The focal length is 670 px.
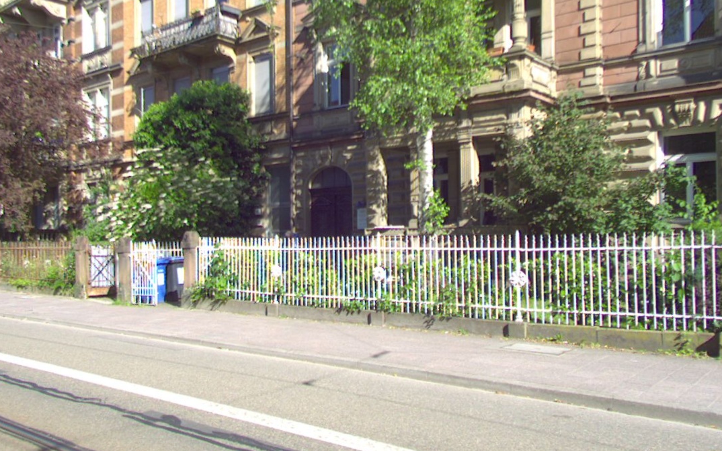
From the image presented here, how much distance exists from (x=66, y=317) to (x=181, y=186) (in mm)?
6386

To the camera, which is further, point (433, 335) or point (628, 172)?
point (628, 172)

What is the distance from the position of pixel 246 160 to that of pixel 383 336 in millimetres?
13183

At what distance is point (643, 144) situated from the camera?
1440cm

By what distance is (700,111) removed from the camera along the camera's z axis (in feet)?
45.1

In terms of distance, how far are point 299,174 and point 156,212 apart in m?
4.54

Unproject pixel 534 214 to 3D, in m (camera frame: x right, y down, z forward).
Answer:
(3.34, -0.20, 13.23)

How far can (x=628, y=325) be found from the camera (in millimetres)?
9706

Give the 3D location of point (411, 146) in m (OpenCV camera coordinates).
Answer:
(1.13, -1.79, 15.73)

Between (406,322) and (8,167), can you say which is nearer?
(406,322)

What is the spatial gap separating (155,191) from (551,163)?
10.4m

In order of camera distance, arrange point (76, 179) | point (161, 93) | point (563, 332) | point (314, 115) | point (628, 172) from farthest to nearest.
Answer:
point (76, 179), point (161, 93), point (314, 115), point (628, 172), point (563, 332)

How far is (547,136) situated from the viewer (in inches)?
515

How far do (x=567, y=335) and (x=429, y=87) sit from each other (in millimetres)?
4989

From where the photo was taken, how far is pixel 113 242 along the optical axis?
689 inches

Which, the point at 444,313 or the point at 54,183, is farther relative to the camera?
the point at 54,183

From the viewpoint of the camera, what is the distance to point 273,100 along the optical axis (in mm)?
21170

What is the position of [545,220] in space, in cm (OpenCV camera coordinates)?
(341, -8, 1274)

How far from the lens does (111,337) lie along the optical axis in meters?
10.5

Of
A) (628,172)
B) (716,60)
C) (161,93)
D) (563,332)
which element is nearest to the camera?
(563,332)

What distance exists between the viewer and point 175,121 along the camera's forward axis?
66.4 ft

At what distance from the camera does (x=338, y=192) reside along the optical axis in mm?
19875

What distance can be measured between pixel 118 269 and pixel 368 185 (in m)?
7.17
